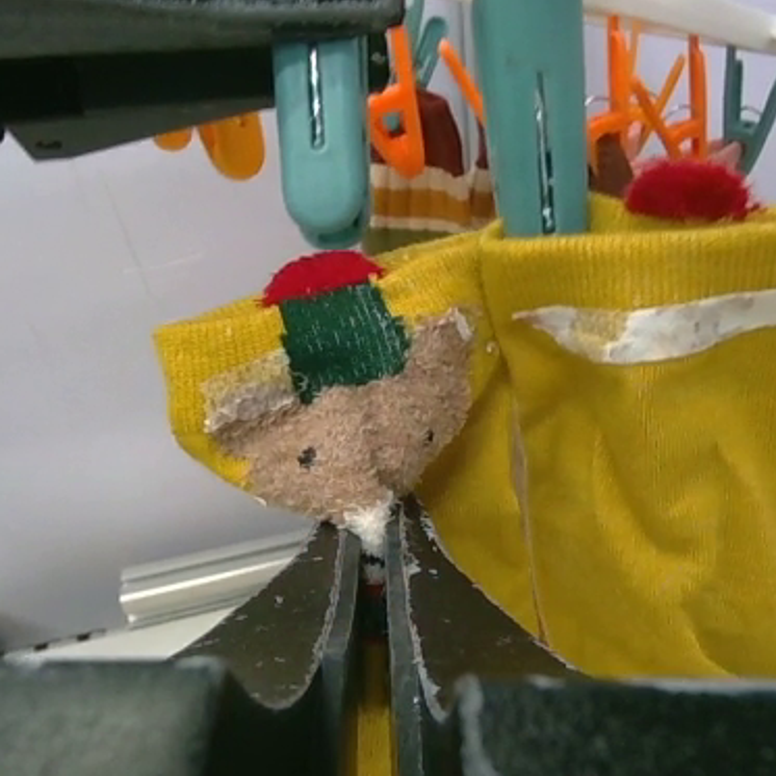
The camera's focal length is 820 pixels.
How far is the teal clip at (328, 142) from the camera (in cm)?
14.0
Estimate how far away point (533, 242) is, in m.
0.13
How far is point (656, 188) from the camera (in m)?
0.13
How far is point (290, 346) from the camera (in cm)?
13.3
